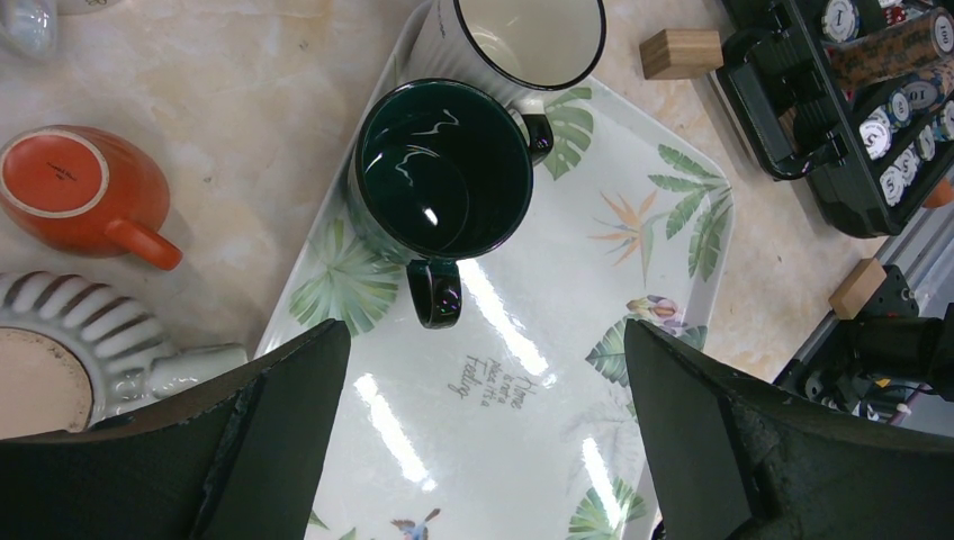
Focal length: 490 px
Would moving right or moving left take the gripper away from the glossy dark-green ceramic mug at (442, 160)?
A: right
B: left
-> A
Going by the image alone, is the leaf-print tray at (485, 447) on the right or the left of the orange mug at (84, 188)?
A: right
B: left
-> A
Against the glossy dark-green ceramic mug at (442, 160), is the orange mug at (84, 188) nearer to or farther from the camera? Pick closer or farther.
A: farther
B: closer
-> B
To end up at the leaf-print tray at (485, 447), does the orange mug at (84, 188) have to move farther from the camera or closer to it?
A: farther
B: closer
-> A
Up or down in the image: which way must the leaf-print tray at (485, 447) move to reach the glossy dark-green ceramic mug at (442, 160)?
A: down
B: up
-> B
